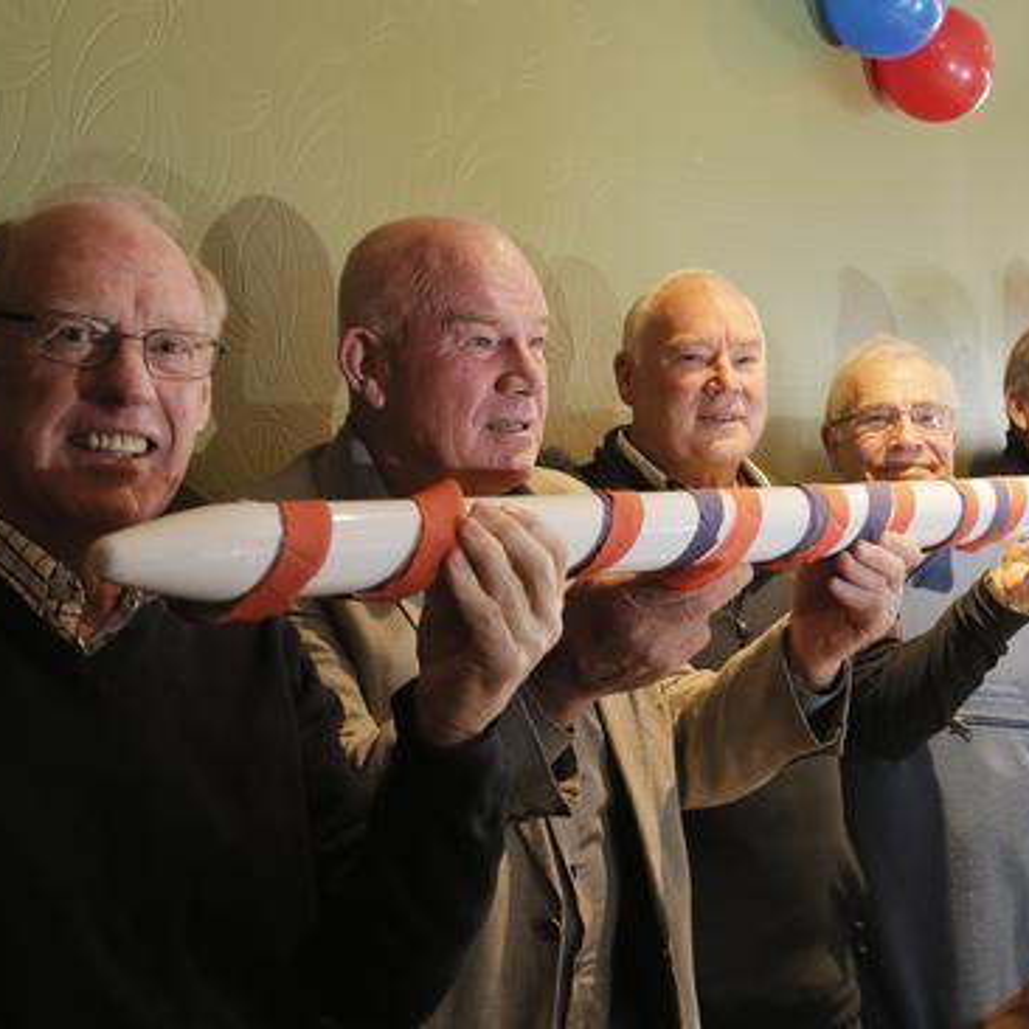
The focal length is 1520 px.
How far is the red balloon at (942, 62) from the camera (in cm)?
301.4
